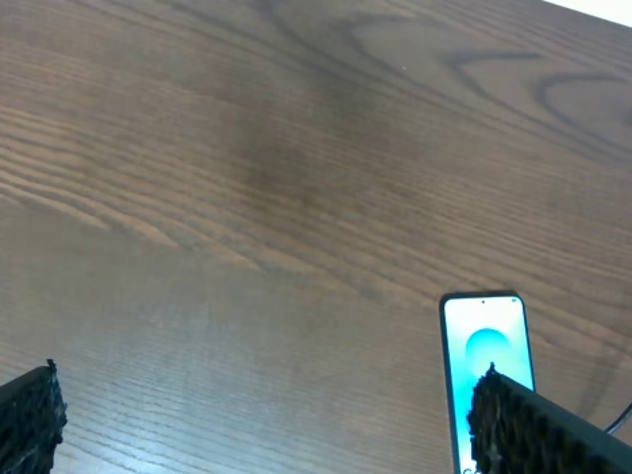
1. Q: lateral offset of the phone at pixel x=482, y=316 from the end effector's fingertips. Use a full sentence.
The horizontal offset in the image from the tool tip to the phone at pixel x=482, y=316 is 18.3 cm right.
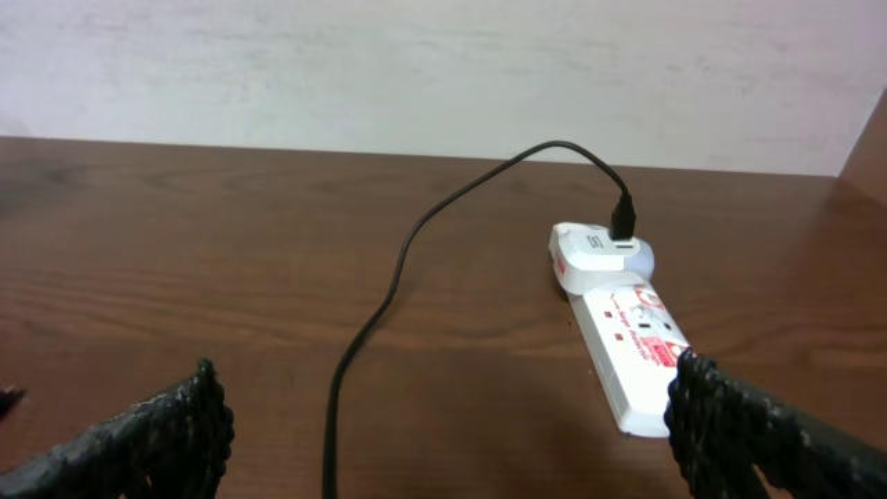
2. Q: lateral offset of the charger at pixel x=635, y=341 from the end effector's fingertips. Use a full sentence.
The horizontal offset in the image from the tool tip to the charger at pixel x=635, y=341 is 12.7 cm right.
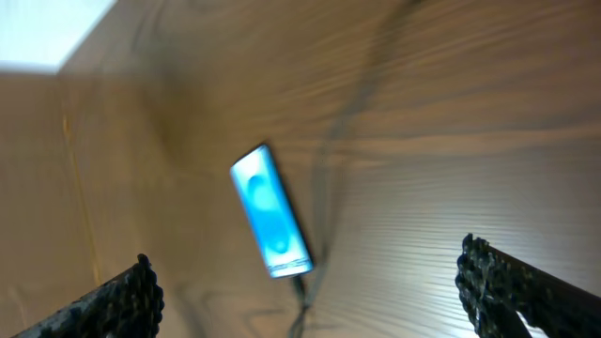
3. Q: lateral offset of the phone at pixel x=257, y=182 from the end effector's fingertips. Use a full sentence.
The horizontal offset in the image from the tool tip to the phone at pixel x=257, y=182 is 5.1 cm left.
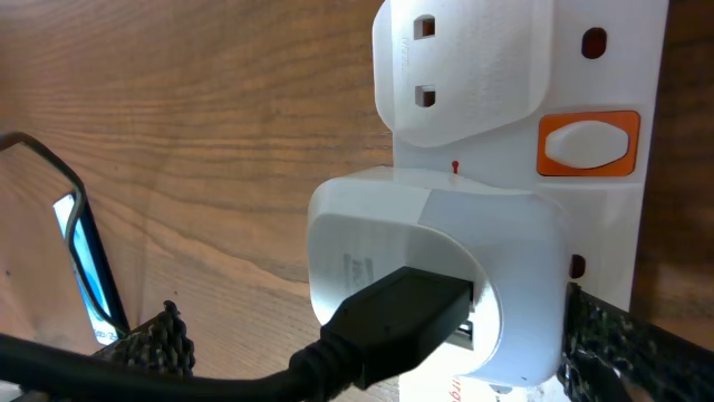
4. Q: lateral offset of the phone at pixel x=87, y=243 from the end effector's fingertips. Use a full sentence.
The horizontal offset in the image from the tool tip to the phone at pixel x=87, y=243 is 25.3 cm left.
